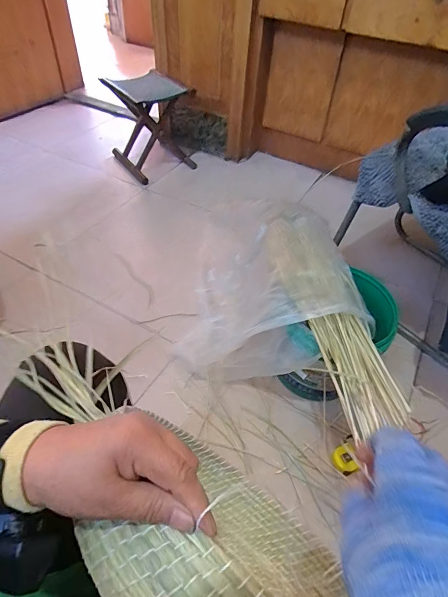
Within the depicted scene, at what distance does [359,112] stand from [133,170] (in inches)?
42.29

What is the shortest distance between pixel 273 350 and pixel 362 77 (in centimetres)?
129.5

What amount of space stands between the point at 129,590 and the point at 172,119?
1.813m

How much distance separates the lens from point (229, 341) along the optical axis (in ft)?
2.734

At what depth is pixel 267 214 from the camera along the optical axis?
3.769 ft

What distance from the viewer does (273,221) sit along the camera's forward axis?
1056 millimetres

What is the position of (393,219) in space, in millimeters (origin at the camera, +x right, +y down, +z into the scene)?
(670, -313, 1441)

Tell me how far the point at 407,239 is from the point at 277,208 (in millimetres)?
639

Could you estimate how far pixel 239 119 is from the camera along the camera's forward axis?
1758 millimetres

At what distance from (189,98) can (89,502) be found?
5.752ft

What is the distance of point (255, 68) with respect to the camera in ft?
5.381

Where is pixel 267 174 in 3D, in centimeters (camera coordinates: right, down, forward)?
(22.5, -63.9, 187.8)

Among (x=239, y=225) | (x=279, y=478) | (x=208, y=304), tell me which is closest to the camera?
(x=279, y=478)

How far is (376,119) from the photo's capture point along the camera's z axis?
1.578 metres

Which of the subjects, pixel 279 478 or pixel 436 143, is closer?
pixel 279 478

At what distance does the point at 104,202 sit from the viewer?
157.8 cm

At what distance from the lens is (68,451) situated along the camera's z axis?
0.758 feet

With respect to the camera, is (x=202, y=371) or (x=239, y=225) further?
(x=239, y=225)

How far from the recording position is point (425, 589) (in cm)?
14.7

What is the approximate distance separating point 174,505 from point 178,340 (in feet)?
2.663

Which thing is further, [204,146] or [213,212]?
[204,146]

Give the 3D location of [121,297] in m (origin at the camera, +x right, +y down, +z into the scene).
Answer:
(-0.314, -0.004, 1.120)

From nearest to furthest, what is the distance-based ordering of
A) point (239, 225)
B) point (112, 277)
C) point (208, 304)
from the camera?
point (208, 304)
point (239, 225)
point (112, 277)
